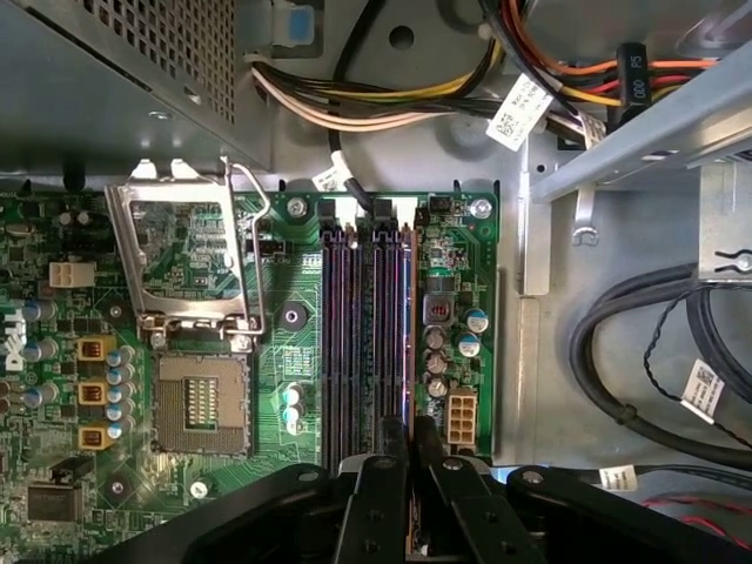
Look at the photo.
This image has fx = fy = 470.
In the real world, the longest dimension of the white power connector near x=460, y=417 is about 2.2 cm.
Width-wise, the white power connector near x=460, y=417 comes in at 1.1 cm.
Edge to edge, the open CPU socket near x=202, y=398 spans 3.9 cm.
